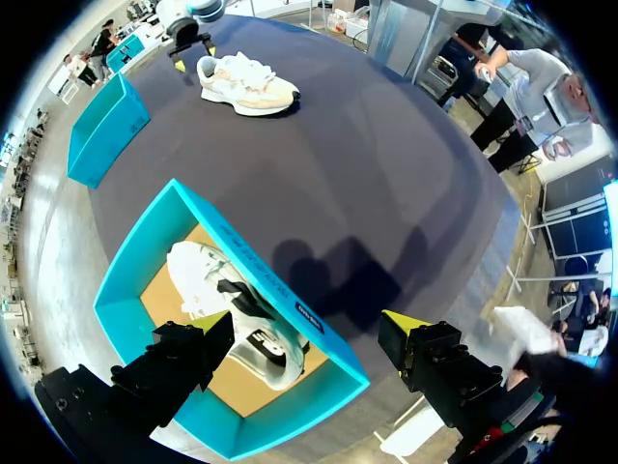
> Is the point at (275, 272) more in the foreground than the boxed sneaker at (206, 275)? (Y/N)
N.
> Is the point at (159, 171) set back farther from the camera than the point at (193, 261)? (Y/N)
Y.
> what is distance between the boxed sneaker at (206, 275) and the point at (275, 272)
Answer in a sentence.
In the real scene, the boxed sneaker at (206, 275) and the point at (275, 272) are separated by 0.123m, point to point.
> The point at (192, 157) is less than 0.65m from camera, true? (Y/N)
Y.
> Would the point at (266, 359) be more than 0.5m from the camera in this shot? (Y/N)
N.
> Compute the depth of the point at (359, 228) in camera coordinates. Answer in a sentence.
The point at (359, 228) appears at a camera distance of 0.364m.
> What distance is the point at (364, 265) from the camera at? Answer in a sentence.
The camera sees the point at (364, 265) at a depth of 0.355m.
